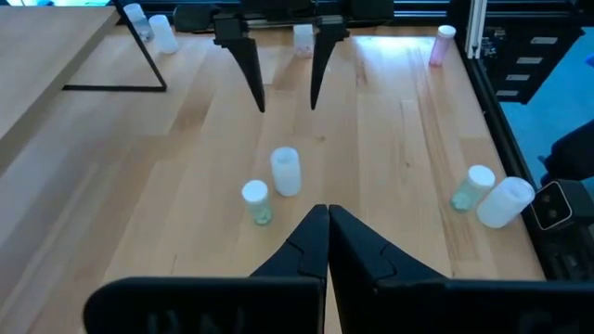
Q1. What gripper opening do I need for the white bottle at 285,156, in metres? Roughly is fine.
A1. 0.03 metres

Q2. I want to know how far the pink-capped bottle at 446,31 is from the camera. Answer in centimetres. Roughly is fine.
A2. 50 centimetres

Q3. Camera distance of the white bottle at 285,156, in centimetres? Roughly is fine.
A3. 34 centimetres

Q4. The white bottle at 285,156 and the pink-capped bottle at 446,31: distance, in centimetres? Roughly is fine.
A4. 38 centimetres

